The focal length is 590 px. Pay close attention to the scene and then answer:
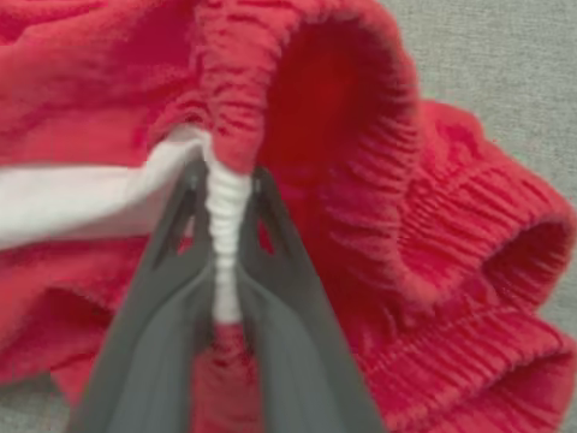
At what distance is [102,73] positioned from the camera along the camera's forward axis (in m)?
0.11

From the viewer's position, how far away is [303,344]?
2.71 inches

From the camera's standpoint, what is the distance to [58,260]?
12.6 cm

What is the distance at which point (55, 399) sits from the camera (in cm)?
14.5

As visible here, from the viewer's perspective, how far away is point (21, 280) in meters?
0.13

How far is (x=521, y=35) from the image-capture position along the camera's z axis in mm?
224

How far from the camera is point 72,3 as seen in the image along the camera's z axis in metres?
0.18

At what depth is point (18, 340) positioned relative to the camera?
0.441 feet

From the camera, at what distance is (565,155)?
0.19m
